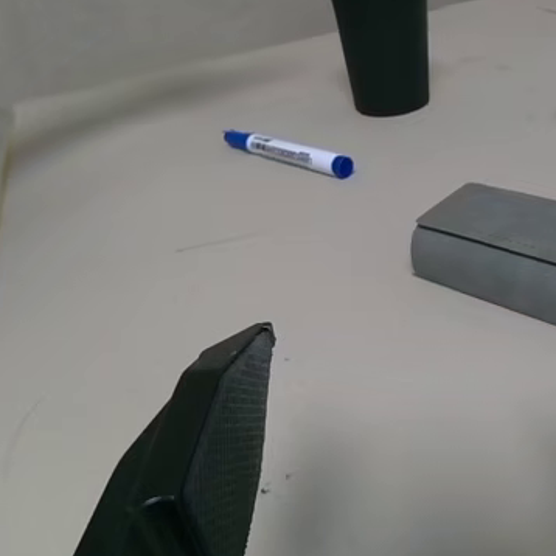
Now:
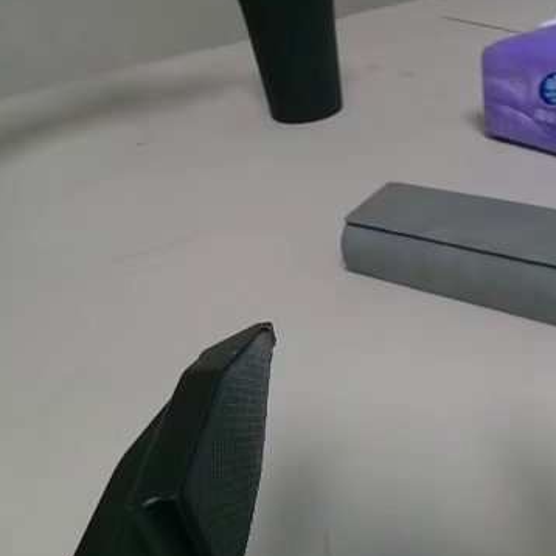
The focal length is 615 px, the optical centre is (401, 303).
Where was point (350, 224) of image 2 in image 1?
[421, 227]
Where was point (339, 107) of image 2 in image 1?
[426, 102]
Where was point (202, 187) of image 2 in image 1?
[279, 179]
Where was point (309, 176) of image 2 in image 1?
[388, 172]
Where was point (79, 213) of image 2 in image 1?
[158, 200]
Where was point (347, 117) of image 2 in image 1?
[433, 112]
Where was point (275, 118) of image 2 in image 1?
[359, 111]
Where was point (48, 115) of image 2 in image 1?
[144, 102]
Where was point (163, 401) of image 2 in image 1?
hidden
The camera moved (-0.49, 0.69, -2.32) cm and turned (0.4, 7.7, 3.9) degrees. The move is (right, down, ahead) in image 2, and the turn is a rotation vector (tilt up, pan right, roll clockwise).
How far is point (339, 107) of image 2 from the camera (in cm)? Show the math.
In image 1: (426, 102)
Lens distortion: small
Corrected for the turn = (426, 102) rotated by (-0.4, -7.7, -3.9) degrees = (330, 107)
Parallax in x = 330 − 339 = -9 px, too small to triangulate
Estimated depth ≈ 50.5 cm
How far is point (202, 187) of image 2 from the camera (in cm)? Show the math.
In image 1: (279, 179)
Lens distortion: small
Corrected for the turn = (279, 179) rotated by (-0.4, -7.7, -3.9) degrees = (182, 191)
Parallax in x = 182 − 202 = -20 px
Pixels from centre = 182 − 401 = -219 px
Depth = (focal length × move right − pixels from centre × move ahead) ÷ parallax = (615 × (-0.49) − (-219) × (-2.32)) ÷ (-20) = (-301.35 − 508.08) ÷ (-20) = -809.43 ÷ (-20) = 40.5 cm
